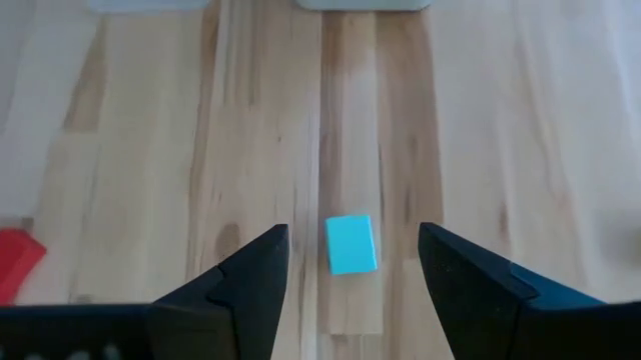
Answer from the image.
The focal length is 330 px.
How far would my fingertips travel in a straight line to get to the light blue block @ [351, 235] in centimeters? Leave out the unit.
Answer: 10.8
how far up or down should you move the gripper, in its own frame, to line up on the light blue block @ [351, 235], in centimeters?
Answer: down: 5.4
